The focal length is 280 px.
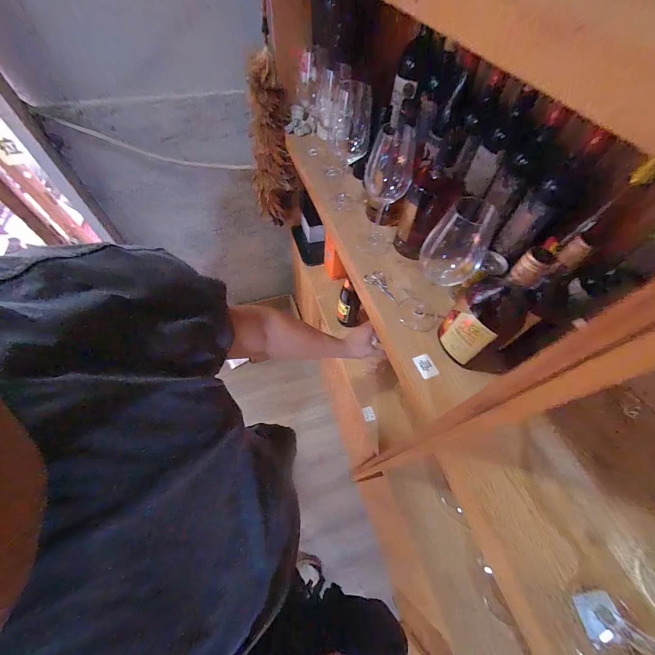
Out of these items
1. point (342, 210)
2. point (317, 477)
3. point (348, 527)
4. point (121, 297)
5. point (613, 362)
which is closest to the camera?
point (121, 297)

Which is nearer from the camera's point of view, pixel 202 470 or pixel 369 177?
pixel 202 470

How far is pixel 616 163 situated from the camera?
13.77 inches

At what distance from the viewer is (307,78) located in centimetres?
69.4

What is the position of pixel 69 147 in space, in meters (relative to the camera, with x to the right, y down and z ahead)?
(-0.789, -0.549, 0.846)

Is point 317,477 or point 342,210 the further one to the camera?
point 317,477

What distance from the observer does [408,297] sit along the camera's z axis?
533 mm

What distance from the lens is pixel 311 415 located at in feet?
5.04

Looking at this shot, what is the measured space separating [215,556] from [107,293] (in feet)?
0.81

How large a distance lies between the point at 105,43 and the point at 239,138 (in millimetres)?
355

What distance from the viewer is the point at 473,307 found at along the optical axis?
16.31 inches

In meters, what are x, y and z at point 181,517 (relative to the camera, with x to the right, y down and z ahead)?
(-0.120, 0.156, 0.228)

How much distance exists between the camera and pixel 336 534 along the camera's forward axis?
4.074ft

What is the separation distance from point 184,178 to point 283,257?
0.51 meters

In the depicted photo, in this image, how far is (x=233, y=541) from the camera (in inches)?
10.54

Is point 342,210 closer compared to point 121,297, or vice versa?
point 121,297

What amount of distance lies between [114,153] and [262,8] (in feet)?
2.03

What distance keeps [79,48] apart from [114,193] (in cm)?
38.2

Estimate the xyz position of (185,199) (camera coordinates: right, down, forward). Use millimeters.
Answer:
(-559, -504, 1091)

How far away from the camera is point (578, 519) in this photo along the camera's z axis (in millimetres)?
355

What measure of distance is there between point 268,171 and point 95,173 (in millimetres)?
567

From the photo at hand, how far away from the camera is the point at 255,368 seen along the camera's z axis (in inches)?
64.49

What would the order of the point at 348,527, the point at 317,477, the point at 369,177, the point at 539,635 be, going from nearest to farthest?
the point at 539,635 < the point at 369,177 < the point at 348,527 < the point at 317,477
